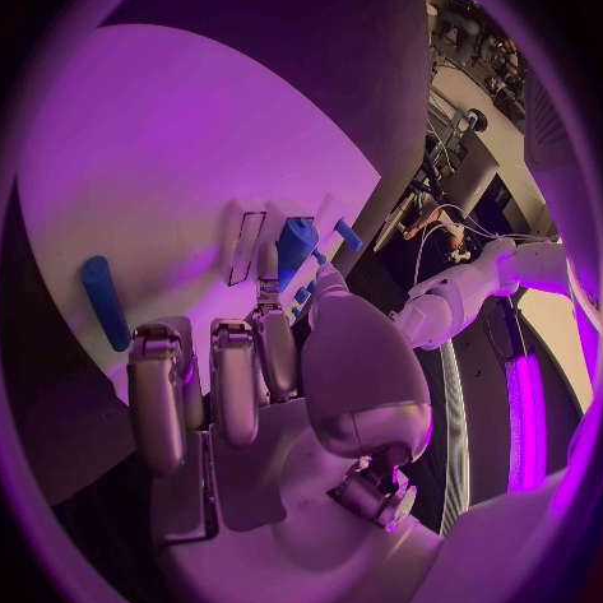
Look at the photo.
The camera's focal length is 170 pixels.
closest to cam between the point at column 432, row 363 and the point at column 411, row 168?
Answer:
the point at column 411, row 168
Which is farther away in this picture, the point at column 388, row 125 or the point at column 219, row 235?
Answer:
the point at column 388, row 125
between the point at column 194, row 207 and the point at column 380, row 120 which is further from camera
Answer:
the point at column 380, row 120
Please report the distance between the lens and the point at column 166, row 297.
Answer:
about 0.098 m
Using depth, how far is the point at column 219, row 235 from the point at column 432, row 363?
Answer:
about 2.862 m
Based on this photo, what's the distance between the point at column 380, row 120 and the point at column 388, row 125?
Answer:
about 0.032 m
